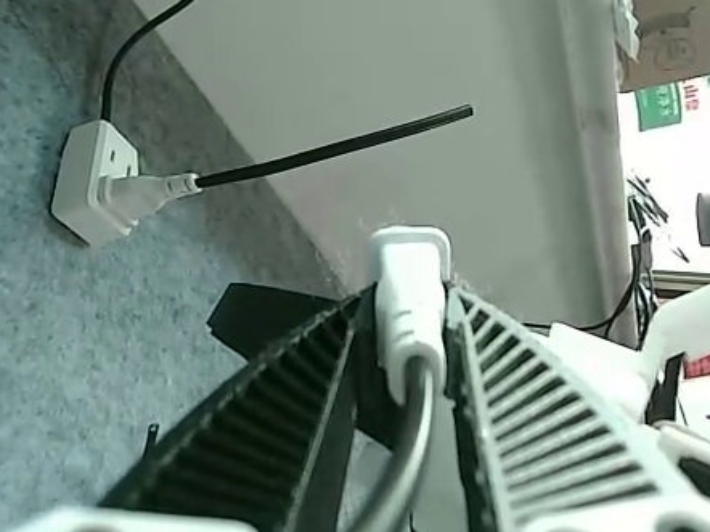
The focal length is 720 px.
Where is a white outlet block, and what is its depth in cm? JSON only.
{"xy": [97, 150], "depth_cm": 30.9}
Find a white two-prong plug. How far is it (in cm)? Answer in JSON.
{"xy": [100, 198], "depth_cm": 30.5}
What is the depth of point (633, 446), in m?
0.089
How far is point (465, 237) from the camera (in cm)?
67.7
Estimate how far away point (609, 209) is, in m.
0.646
